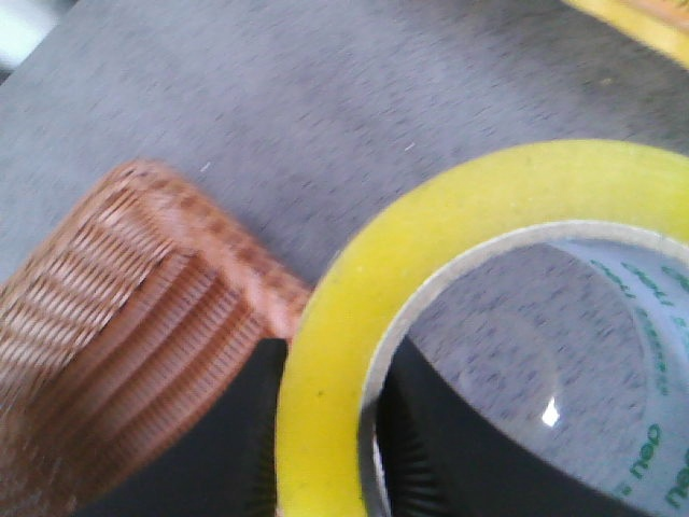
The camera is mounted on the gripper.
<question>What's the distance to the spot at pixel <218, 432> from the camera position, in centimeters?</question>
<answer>7.4</answer>
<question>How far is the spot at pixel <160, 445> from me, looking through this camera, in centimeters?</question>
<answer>33.3</answer>
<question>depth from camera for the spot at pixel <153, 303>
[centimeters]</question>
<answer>35.7</answer>
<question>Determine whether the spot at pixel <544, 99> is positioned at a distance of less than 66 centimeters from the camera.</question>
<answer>yes</answer>
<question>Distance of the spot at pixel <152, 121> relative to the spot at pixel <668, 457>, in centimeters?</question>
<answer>38.9</answer>
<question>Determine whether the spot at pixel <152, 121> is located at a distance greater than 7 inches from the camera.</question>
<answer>yes</answer>
